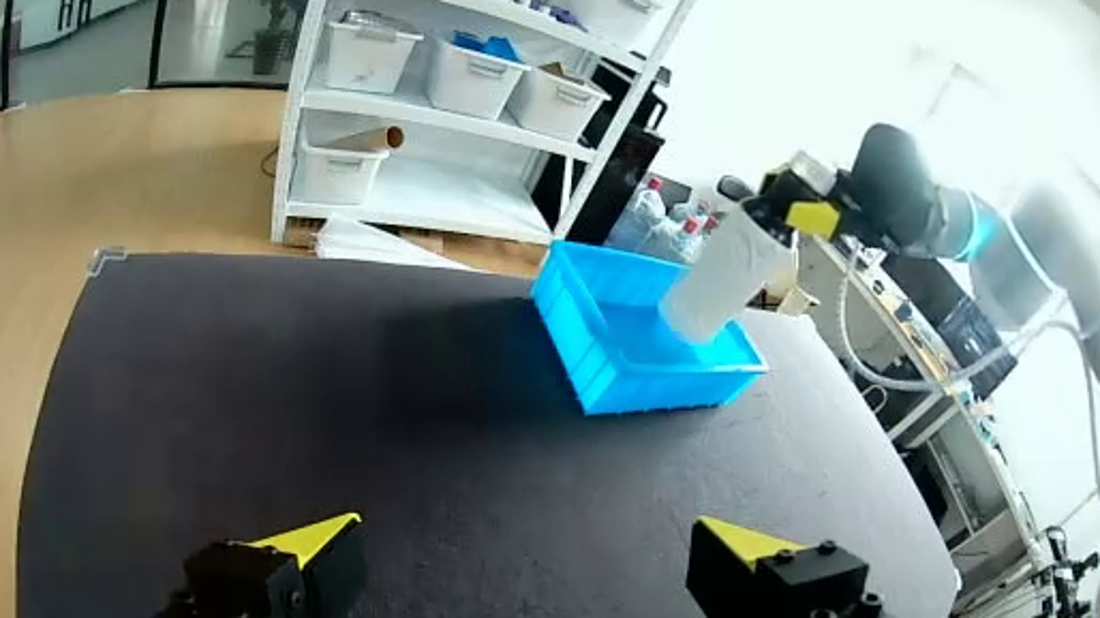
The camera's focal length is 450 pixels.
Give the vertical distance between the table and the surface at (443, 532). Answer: Approximately 0.0 cm
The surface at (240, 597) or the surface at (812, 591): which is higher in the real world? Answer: The surface at (812, 591)
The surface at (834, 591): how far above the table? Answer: Approximately 23.4 cm
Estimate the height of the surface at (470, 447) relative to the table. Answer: Approximately 0.0 cm
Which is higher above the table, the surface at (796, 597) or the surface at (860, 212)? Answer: The surface at (860, 212)
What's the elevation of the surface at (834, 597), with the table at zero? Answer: Approximately 23.3 cm
